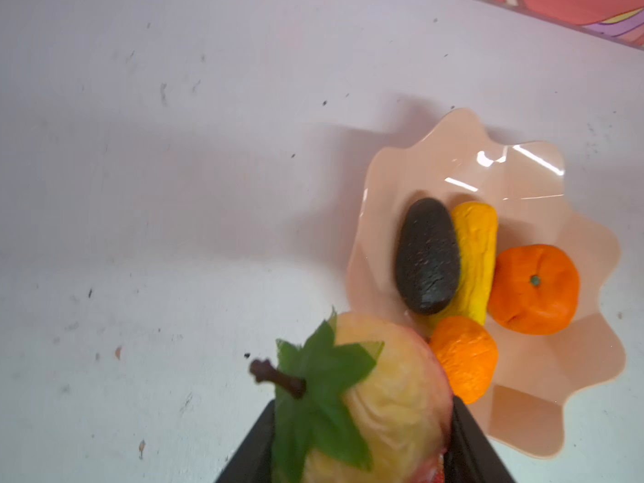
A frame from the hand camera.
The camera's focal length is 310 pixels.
Is the dark avocado at pixel 427,254 too broad to fit between fingers with a 0.033 m opening? Yes
Which way in the image, up or down, should the robot move the dark avocado at pixel 427,254 to put it at the fruit bowl at pixel 455,167? up
Which horizontal direction must the dark avocado at pixel 427,254 itself travel to be centred in the picture? left
right or left: to end up in the horizontal centre of the frame, which way does the fruit bowl at pixel 455,167 move? left
